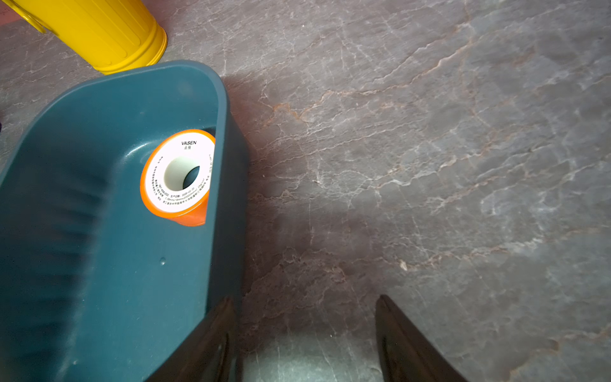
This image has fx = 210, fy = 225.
Input: How long is a straight line from the fingertips to the yellow pen bucket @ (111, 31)?
Output: ~307mm
Input: The gripper tips — how far from the orange sealing tape roll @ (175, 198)?
Output: ~121mm
Input: Can you tell me the distance from the gripper's fingers to the teal storage box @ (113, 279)?
Output: ~172mm
